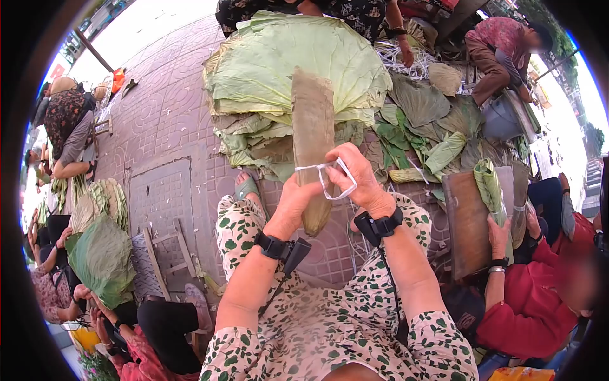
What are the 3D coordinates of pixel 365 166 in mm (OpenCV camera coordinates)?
(77, -54, 318)

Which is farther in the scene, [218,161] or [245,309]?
[218,161]

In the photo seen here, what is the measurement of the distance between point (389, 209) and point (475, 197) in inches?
17.69

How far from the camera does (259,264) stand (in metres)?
0.309

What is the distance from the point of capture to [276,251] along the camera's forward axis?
31.9cm

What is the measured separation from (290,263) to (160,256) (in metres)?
0.825

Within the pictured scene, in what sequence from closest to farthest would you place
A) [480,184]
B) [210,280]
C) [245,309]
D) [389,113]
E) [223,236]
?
[245,309] → [223,236] → [480,184] → [210,280] → [389,113]

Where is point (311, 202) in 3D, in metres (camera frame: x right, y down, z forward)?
(-0.014, 0.006, 0.352)

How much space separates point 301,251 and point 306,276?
1.413ft

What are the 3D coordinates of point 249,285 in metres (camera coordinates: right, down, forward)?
(-0.120, 0.148, 0.299)

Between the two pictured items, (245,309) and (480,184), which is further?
(480,184)

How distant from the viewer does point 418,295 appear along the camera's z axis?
0.933 ft

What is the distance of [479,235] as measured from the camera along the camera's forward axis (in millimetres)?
491

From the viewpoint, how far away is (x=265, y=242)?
0.312 m

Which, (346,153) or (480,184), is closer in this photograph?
(346,153)

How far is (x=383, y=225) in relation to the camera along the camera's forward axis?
324 millimetres

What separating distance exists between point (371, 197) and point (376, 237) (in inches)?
3.64

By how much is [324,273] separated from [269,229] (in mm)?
495

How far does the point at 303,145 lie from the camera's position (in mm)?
339

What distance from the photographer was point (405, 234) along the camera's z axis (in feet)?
1.069

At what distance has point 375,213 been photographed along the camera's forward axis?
329mm

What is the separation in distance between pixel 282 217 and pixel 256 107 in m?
0.310

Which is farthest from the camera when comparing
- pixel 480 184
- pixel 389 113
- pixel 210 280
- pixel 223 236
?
pixel 389 113
